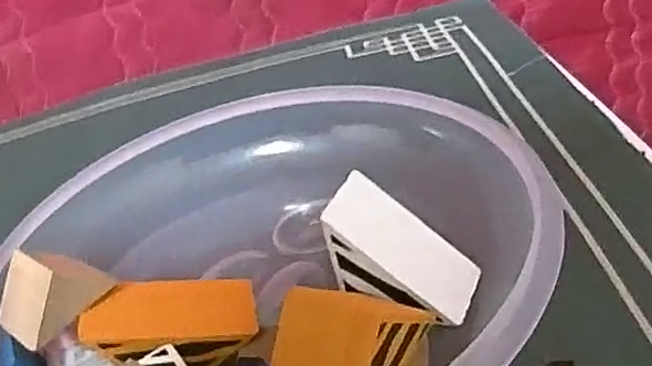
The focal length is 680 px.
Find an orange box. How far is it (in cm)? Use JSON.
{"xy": [168, 312], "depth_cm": 20.7}
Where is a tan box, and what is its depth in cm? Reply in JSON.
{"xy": [46, 295], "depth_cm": 18.7}
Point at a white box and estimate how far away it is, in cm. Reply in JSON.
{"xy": [399, 251], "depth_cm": 22.3}
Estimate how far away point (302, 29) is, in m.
0.510
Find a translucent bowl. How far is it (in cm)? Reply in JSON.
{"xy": [543, 224], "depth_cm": 20.7}
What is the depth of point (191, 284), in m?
0.220
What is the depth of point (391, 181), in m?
0.293
